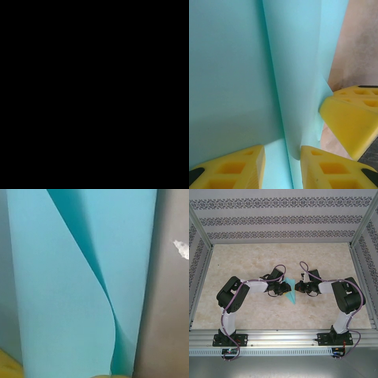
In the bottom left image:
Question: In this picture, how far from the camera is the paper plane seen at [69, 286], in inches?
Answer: Approximately 3.9 inches.

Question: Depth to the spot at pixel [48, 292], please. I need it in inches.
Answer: Roughly 4.1 inches.

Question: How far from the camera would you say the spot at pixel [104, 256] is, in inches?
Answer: About 3.7 inches.

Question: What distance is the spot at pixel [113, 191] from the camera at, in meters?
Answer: I'd estimate 0.089 meters.

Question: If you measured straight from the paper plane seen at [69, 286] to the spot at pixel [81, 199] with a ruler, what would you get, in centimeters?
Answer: Roughly 2.8 centimeters in a straight line.

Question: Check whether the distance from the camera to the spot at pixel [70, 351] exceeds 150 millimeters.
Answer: Nope

